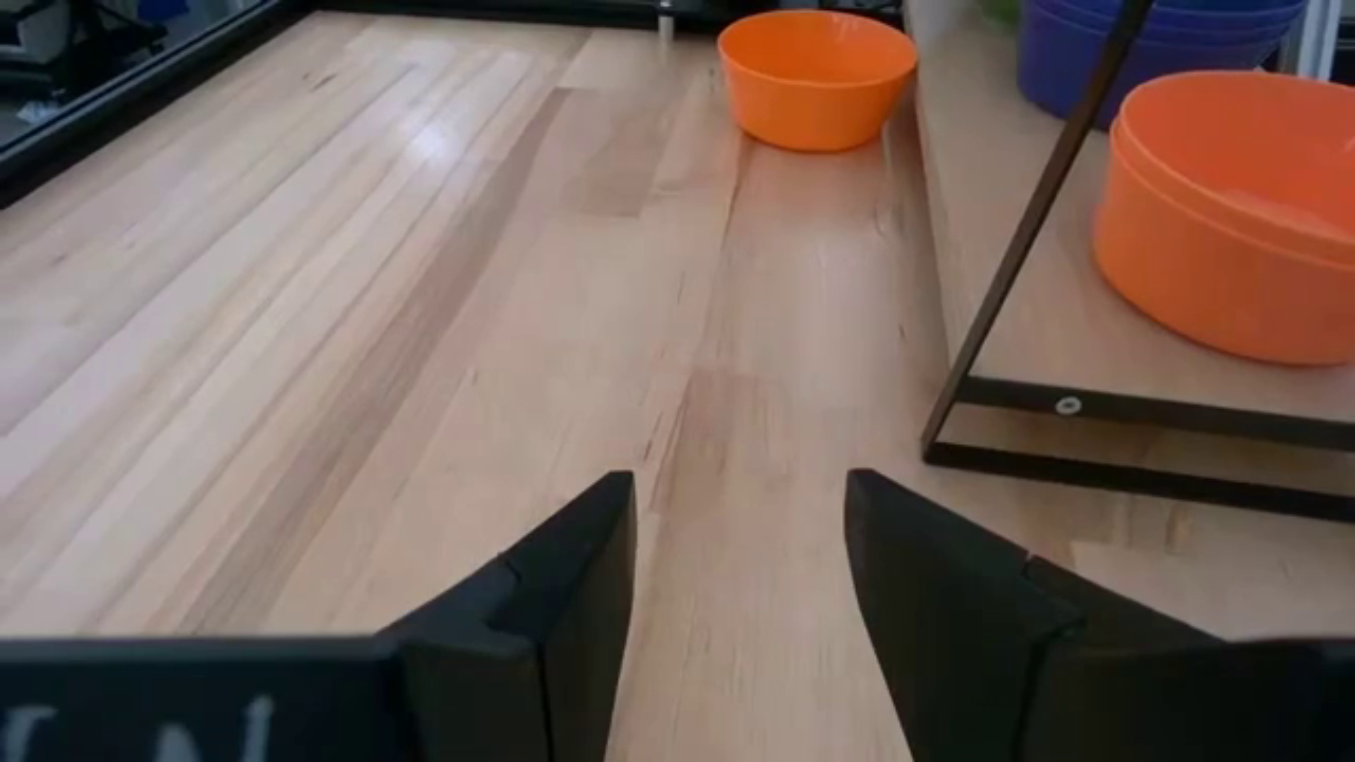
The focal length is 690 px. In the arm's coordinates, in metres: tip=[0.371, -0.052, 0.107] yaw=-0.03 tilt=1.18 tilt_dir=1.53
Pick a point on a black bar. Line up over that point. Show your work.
Black bar: at (1309, 432)
Spot straight below the gripper: below the picture
Gap right in the picture ≈ 0.188 m
Gap up in the picture ≈ 0.079 m
Picture right, in the arm's axes = (cos(yaw), sin(yaw)) = (cos(-0.03), sin(-0.03)) = (1.000, -0.030)
Picture up, in the arm's axes = (-sin(yaw), cos(yaw)) = (0.030, 1.000)
Move = gap right × picture right + gap up × picture up = 0.188 × (1.000, -0.030) + 0.079 × (0.030, 1.000) = (0.190, 0.073) m
Goal = tip + move = (0.371, -0.052) + (0.190, 0.073) = (0.561, 0.021) m
Length of the move = √(0.190² + 0.073²) = 0.204 m
Lined up already (within 0.02 m)? 0.204 ≥ 0.02, so no
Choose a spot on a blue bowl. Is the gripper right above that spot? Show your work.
Blue bowl: at (1061, 43)
Spot straight below the gripper: below the picture
Gap right in the picture ≈ 0.170 m
Gap up in the picture ≈ 0.280 m
Picture right, in the arm's axes = (cos(yaw), sin(yaw)) = (cos(-0.03), sin(-0.03)) = (1.000, -0.030)
Picture up, in the arm's axes = (-sin(yaw), cos(yaw)) = (0.030, 1.000)
Move = gap right × picture right + gap up × picture up = 0.170 × (1.000, -0.030) + 0.280 × (0.030, 1.000) = (0.178, 0.275) m
Goal = tip + move = (0.371, -0.052) + (0.178, 0.275) = (0.549, 0.223) m
Length of the move = √(0.178² + 0.275²) = 0.328 m
Lined up (within 0.02 m)? 0.328 ≥ 0.02, so no
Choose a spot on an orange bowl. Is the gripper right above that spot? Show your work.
Orange bowl: at (820, 64)
Spot straight below the gripper: below the picture
Gap right in the picture ≈ 0.083 m
Gap up in the picture ≈ 0.411 m
Picture right, in the arm's axes = (cos(yaw), sin(yaw)) = (cos(-0.03), sin(-0.03)) = (1.000, -0.030)
Picture up, in the arm's axes = (-sin(yaw), cos(yaw)) = (0.030, 1.000)
Move = gap right × picture right + gap up × picture up = 0.083 × (1.000, -0.030) + 0.411 × (0.030, 1.000) = (0.095, 0.409) m
Goal = tip + move = (0.371, -0.052) + (0.095, 0.409) = (0.466, 0.357) m
Length of the move = √(0.095² + 0.409²) = 0.420 m
Lined up (within 0.02 m)? 0.420 ≥ 0.02, so no
